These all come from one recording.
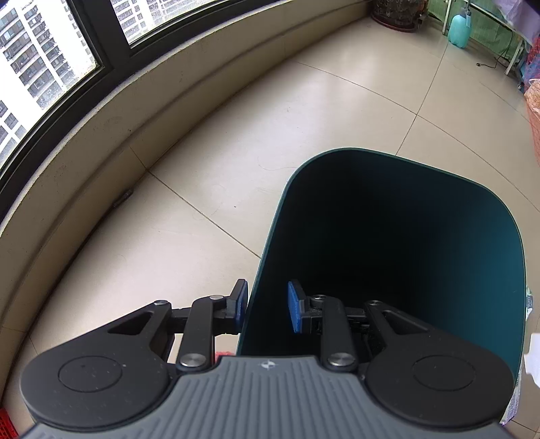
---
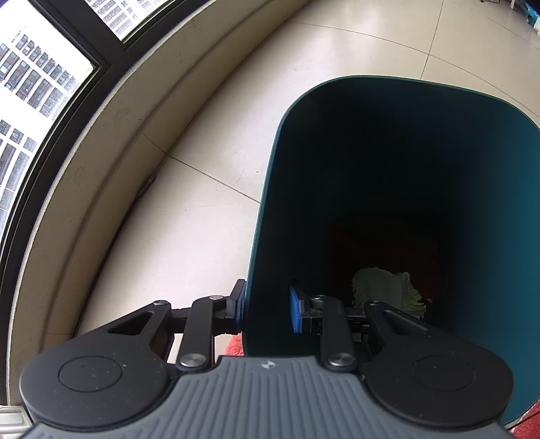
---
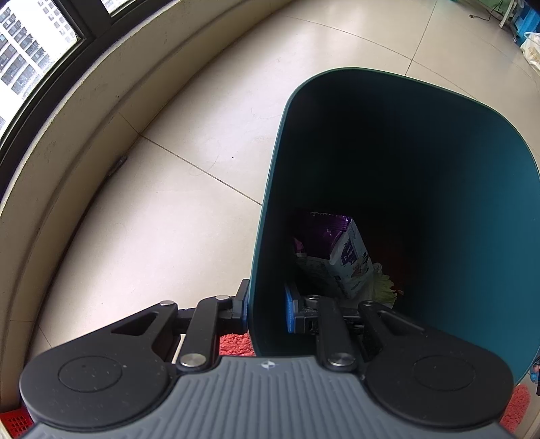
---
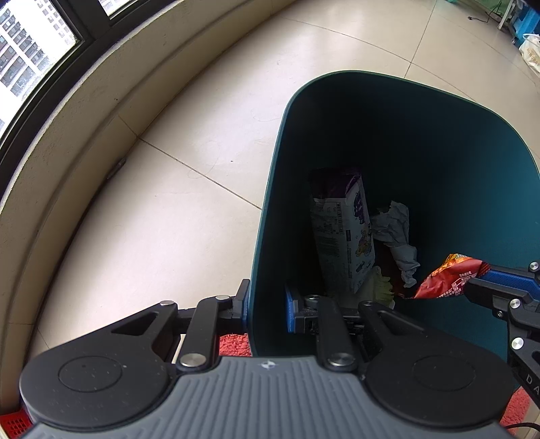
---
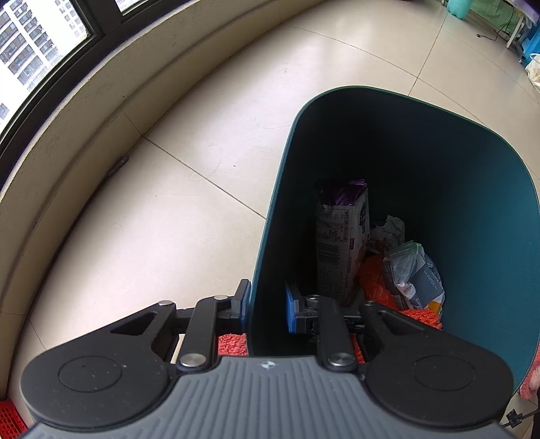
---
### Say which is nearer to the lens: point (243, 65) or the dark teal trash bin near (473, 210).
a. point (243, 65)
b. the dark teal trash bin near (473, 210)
b. the dark teal trash bin near (473, 210)

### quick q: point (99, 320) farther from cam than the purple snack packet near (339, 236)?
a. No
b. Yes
b. Yes

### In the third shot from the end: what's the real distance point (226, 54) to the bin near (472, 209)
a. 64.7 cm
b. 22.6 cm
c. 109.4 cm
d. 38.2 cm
a. 64.7 cm

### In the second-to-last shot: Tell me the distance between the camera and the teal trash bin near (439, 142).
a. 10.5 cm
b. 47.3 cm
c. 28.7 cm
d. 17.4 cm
d. 17.4 cm

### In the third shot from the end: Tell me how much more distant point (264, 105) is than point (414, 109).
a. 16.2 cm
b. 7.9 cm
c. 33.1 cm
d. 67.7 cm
c. 33.1 cm

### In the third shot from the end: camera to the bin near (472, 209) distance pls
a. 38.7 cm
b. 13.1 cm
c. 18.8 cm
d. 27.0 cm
c. 18.8 cm

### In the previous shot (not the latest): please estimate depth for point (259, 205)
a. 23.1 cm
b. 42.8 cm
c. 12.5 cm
b. 42.8 cm

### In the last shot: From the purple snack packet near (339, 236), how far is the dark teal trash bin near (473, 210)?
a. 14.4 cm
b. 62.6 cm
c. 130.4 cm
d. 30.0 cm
a. 14.4 cm

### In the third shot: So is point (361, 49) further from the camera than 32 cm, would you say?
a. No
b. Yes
b. Yes

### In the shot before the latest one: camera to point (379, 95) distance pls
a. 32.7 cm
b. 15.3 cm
b. 15.3 cm

